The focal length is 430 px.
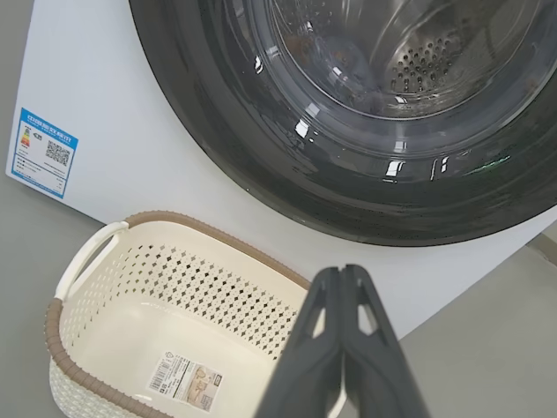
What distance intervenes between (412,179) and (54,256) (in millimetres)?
425

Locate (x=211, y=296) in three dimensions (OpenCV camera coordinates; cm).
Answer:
(-8.2, 11.1, 56.4)

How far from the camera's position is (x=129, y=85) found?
1.486 ft

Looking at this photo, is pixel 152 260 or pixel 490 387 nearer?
pixel 152 260

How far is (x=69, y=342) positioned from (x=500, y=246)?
18.58 inches

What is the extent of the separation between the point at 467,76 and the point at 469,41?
0.032 m

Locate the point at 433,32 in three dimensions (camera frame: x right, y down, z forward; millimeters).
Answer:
(138, -160, 368)

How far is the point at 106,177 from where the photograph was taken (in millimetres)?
537

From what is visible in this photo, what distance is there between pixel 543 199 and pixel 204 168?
358 millimetres

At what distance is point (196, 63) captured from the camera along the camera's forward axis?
1.305ft

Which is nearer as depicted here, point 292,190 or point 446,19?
point 446,19

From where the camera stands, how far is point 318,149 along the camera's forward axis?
42.8 centimetres

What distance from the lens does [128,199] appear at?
55.2 centimetres

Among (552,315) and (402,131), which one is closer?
(402,131)

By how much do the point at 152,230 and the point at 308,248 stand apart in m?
0.180

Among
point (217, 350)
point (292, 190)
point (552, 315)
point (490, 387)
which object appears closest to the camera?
point (292, 190)

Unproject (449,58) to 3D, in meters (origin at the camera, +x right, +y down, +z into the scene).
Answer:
(0.157, -0.139, 0.375)

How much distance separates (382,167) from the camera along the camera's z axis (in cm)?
42.6

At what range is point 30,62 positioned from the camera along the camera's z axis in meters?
0.463

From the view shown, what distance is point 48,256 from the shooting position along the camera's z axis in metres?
0.548

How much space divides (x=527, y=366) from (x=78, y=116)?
0.920m

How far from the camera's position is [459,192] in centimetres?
40.8

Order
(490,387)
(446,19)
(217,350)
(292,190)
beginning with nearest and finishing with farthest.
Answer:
(446,19) → (292,190) → (217,350) → (490,387)
